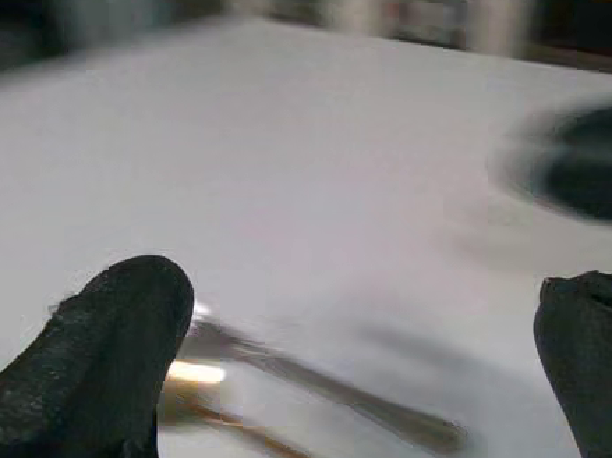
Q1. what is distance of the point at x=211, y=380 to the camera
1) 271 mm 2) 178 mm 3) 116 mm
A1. 1

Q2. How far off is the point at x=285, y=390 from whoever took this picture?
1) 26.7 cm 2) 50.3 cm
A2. 1

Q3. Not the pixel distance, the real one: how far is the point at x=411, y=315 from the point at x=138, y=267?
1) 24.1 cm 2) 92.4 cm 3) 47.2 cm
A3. 1

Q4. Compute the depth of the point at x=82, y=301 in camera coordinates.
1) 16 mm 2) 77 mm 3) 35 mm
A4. 2

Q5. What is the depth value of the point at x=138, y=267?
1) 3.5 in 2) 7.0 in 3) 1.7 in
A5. 1

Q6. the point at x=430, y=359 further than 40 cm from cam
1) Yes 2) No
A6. 2

